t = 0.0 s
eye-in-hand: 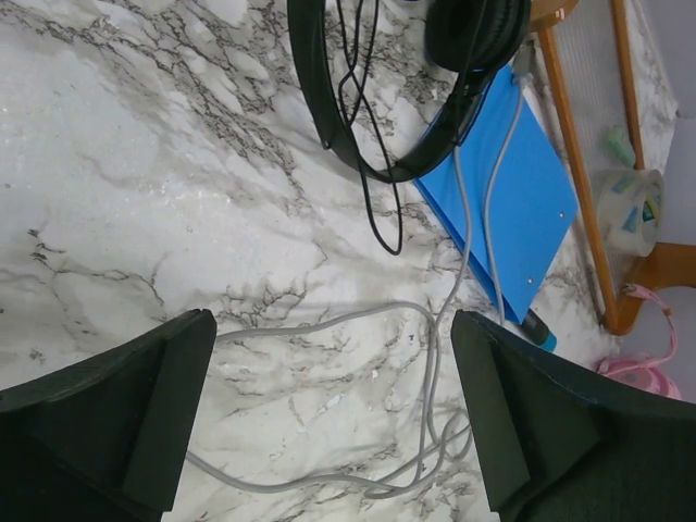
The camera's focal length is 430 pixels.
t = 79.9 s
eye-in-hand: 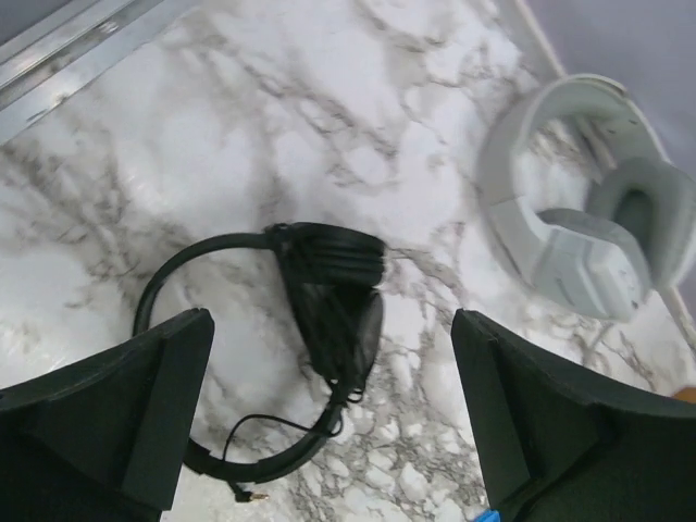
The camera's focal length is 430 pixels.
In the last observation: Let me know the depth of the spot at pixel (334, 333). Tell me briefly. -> That's 26.6cm.
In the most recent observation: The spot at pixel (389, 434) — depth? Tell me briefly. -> 35.5cm, roughly.
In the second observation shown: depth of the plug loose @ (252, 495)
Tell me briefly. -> Looks like 31.1cm.
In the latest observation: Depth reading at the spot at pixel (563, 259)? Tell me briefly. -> Its depth is about 32.2cm.
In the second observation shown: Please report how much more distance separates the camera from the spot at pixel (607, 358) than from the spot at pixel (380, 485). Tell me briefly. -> 10.0cm behind.
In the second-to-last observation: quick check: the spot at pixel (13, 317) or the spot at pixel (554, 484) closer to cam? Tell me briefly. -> The closer one is the spot at pixel (554, 484).
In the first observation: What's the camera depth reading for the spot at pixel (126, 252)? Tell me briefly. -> Estimated at 20.4cm.
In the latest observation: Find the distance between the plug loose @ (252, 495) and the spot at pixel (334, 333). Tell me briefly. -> I'd say 14.8cm.
